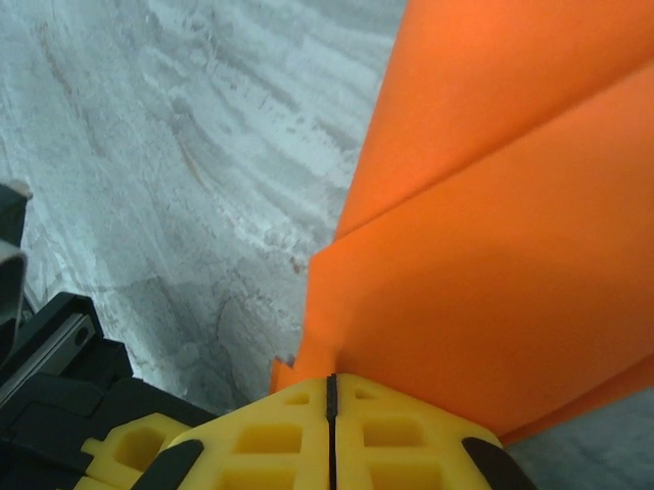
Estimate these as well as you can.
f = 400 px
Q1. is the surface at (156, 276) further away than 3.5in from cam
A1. Yes.

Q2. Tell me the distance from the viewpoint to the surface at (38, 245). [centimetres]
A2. Estimated at 32.0cm.

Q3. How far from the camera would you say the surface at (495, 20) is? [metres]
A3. Roughly 0.061m from the viewpoint.

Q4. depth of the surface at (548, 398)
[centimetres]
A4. Its depth is about 6.3cm.

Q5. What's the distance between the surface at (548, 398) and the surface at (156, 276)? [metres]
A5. ~0.150m

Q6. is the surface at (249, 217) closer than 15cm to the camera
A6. Yes.

